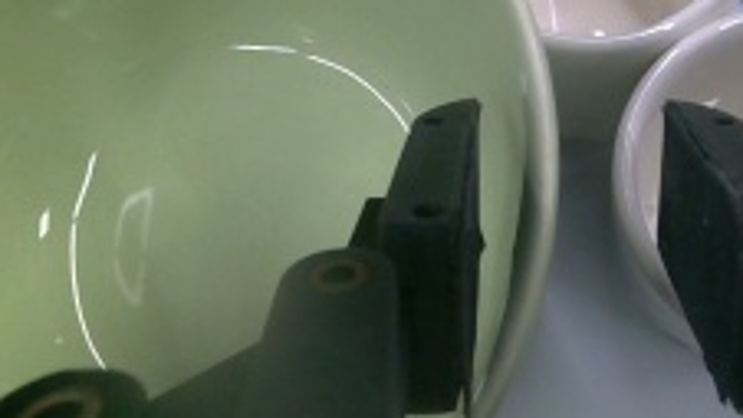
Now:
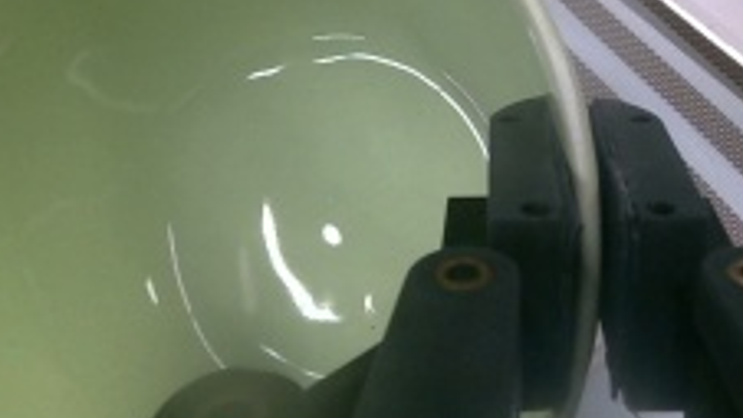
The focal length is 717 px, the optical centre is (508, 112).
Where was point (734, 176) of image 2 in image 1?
out of view
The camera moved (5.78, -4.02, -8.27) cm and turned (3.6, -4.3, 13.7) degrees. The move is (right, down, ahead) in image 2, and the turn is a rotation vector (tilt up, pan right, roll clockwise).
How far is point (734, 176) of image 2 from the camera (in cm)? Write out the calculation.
Match in image 1: out of view, so can't triangulate
Depth ≈ 25.7 cm
